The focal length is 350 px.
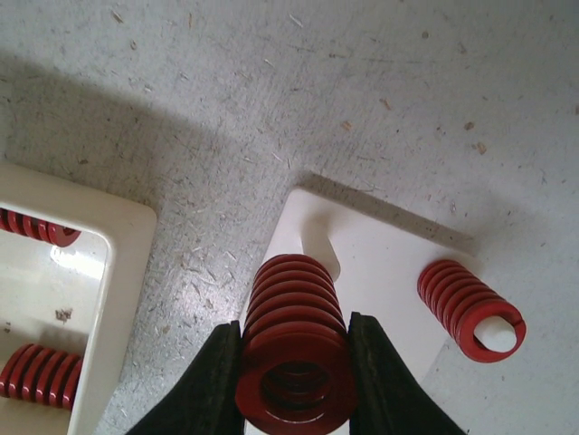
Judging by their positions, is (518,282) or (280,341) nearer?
(280,341)

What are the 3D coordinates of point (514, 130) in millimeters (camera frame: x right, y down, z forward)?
(129, -48, 197)

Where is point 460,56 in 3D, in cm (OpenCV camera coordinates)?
(9.4, -8.6, 18.7)

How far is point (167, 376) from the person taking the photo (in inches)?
8.98

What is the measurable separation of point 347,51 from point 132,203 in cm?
14.2

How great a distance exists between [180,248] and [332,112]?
0.12 meters

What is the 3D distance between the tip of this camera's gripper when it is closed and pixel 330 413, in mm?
21

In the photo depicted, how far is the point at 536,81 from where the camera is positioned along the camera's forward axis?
0.19 m

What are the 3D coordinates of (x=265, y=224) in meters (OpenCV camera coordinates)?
(-0.013, 0.005, 0.206)

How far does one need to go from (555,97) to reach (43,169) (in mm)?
289

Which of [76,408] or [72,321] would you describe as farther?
[72,321]

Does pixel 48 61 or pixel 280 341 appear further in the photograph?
pixel 48 61

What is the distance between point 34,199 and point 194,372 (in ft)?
0.38

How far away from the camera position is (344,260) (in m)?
0.20

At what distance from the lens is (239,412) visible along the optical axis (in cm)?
8.5

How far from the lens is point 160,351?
0.22m

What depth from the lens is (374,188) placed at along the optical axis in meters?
0.20

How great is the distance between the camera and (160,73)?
18.6cm

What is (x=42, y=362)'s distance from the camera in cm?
20.3

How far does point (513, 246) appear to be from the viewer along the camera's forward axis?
0.21 m

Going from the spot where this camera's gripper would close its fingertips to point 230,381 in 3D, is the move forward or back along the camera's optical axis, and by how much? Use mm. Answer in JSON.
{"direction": "back", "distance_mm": 23}

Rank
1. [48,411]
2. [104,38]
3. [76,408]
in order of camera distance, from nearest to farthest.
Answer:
[76,408] < [104,38] < [48,411]

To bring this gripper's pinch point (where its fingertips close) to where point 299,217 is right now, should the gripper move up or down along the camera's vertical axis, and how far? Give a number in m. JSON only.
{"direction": "up", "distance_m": 0.032}

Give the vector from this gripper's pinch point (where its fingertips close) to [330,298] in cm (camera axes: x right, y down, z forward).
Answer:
(1.2, -0.9, 0.7)

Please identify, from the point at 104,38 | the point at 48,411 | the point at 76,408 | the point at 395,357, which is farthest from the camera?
the point at 48,411

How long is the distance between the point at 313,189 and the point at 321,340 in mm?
128

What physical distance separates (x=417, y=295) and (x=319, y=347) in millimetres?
140
